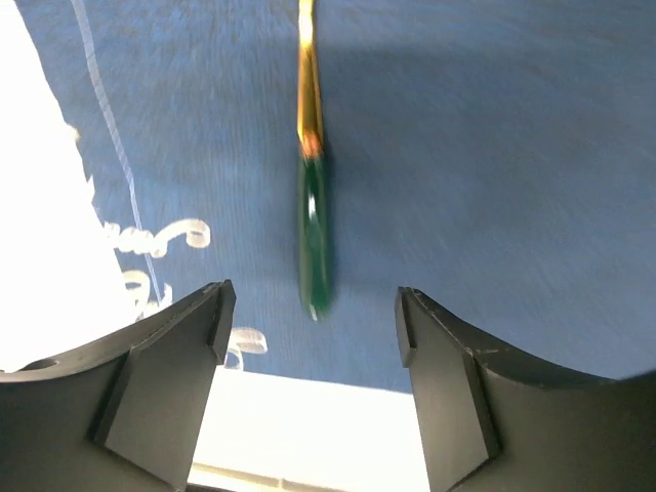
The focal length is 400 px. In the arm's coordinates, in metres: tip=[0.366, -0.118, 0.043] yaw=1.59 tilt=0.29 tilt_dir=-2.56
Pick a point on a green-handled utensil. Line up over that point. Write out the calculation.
Green-handled utensil: pixel (315, 279)
Going straight down, the gripper lands at: (324, 252)
Offset right in the image ≈ -0.004 m
Offset up in the image ≈ -0.015 m
Image right, in the arm's axes = (cos(yaw), sin(yaw)) = (cos(1.59), sin(1.59)) = (-0.019, 1.000)
Image up, in the arm's axes = (-sin(yaw), cos(yaw)) = (-1.000, -0.019)
Move = offset right * image right + offset up * image up = -0.004 * (-0.019, 1.000) + (-0.015) * (-1.000, -0.019) = (0.015, -0.004) m
Target = tip + move = (0.366, -0.118) + (0.015, -0.004) = (0.381, -0.122) m
Length of the move = sqrt(0.015^2 + (-0.004)^2) = 0.016 m
Lined up already (within 0.02 m)? 0.016 < 0.02, so yes
